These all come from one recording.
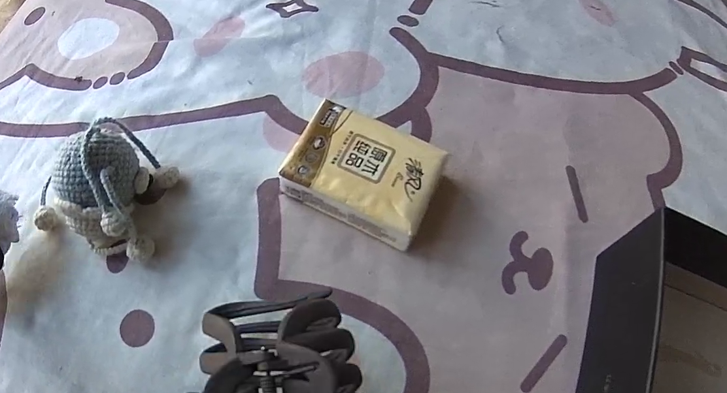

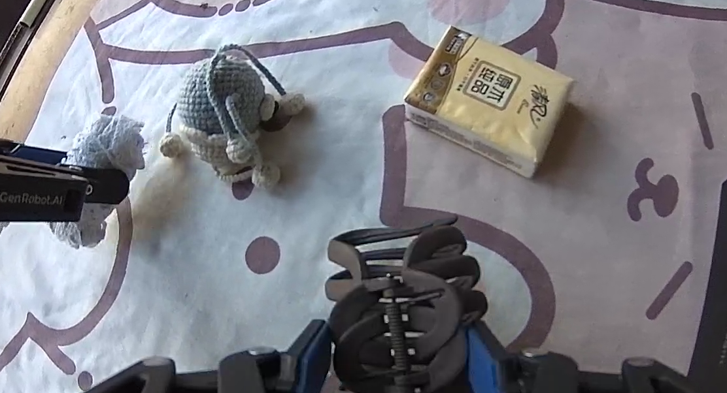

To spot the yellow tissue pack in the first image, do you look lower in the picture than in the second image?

Yes.

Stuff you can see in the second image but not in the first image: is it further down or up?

Down.

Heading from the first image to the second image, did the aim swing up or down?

Down.

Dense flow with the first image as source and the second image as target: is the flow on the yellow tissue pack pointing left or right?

Right.

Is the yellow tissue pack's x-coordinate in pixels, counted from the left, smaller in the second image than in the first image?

No.

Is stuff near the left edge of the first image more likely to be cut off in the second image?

No.

